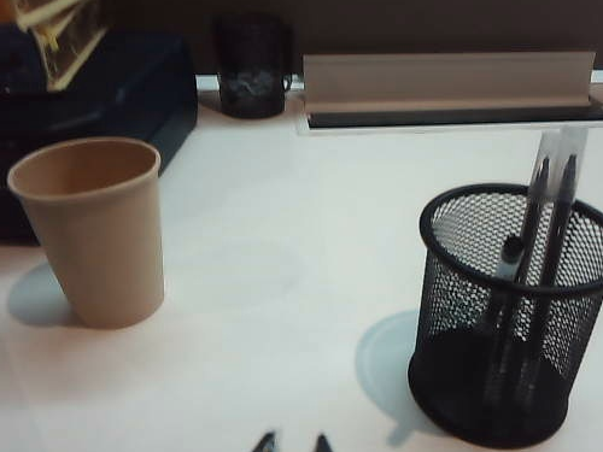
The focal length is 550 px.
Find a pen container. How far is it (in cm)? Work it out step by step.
Location: (519, 310)
Endpoints: (422, 293), (588, 339)
Apparent size = √((588 − 422)² + (339 − 293)²) = 172 px
True size ≈ 7.4 cm
Distance from the camera = focal length × true size ÷ apparent size = 550 × 7.4 ÷ 172 = 23.7 cm
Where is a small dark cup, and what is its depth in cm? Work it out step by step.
Location: (251, 65)
Endpoints: (252, 12), (252, 118)
Apparent size = 118 − 12 = 106 px
True size ≈ 11.9 cm
Distance from the camera = focal length × true size ÷ apparent size = 550 × 11.9 ÷ 106 = 61.7 cm
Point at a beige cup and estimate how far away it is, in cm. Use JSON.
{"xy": [91, 238], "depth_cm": 28.6}
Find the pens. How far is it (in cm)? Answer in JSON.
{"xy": [563, 189], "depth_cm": 26.4}
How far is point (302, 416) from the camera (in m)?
0.277
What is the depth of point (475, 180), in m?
0.507
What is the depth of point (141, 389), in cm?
28.9
